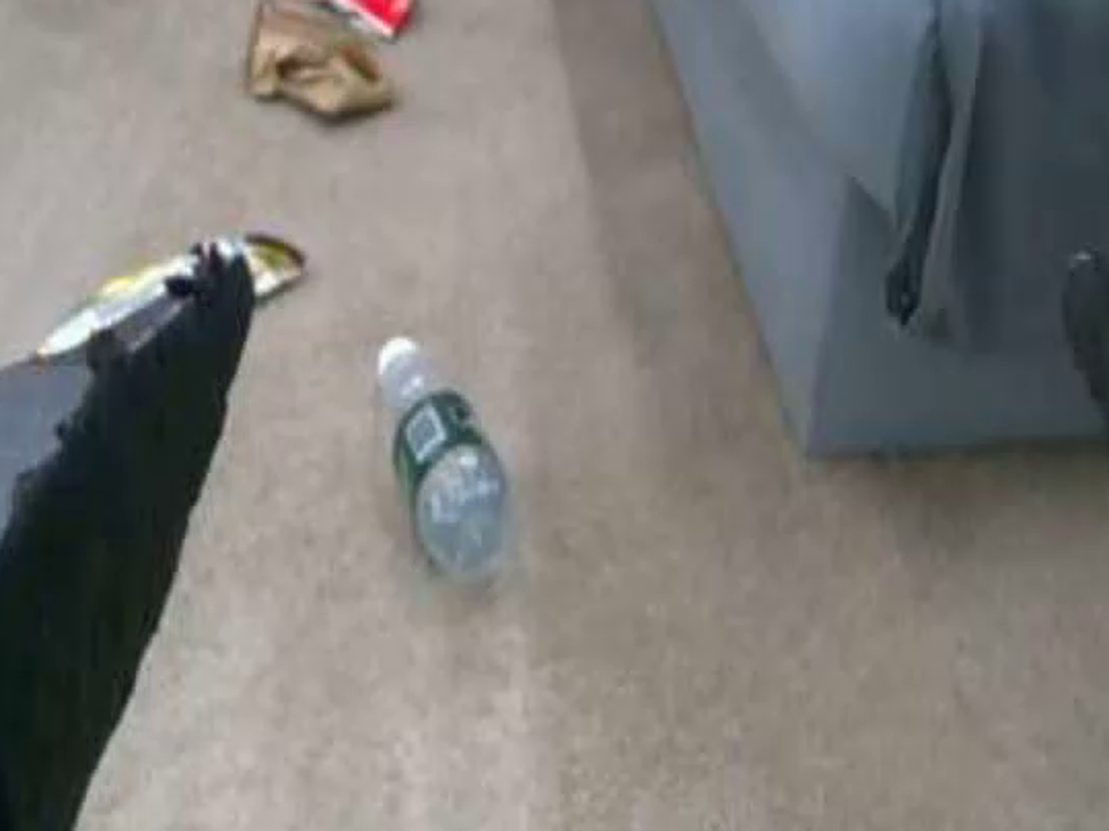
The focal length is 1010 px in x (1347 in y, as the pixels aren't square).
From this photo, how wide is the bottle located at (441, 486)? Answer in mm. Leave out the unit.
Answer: 64
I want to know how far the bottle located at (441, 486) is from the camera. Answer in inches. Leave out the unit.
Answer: 24.0
